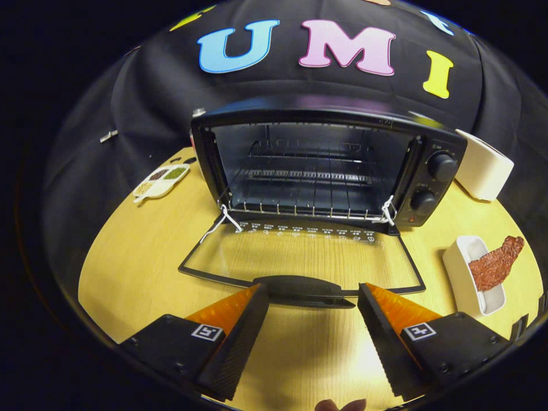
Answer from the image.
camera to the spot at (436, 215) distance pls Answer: 25.9 centimetres
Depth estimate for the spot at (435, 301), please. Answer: 14.4 centimetres
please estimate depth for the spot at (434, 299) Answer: 14.7 centimetres
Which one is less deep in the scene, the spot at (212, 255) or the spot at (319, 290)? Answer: the spot at (319, 290)
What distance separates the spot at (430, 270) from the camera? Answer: 18.3 centimetres
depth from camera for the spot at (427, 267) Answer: 18.8 centimetres
